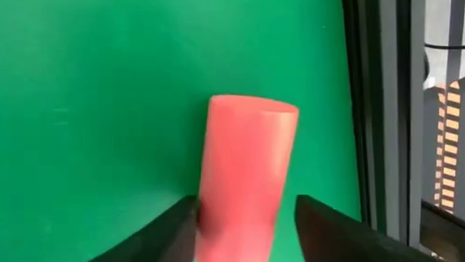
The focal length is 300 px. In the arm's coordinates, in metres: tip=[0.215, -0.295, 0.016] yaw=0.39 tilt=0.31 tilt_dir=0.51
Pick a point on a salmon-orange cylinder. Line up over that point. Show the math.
Salmon-orange cylinder: at (243, 184)
Spot straight below the gripper: (247, 207)
Gap right in the picture ≈ -0.007 m
Gap up in the picture ≈ 0.016 m
Picture right, in the arm's axes = (cos(yaw), sin(yaw)) = (cos(0.39), sin(0.39)) = (0.925, 0.380)
Picture up, in the arm's axes = (-sin(yaw), cos(yaw)) = (-0.380, 0.925)
Move = gap right · picture right + gap up · picture up = -0.007 · (0.925, 0.380) + 0.016 · (-0.380, 0.925) = (-0.013, 0.012) m
Goal = tip + move = (0.215, -0.295) + (-0.013, 0.012) = (0.202, -0.283) m
Length of the move = √((-0.013)² + 0.012²) = 0.018 m
Lined up before the move (within 0.02 m)? 0.018 < 0.02, so yes
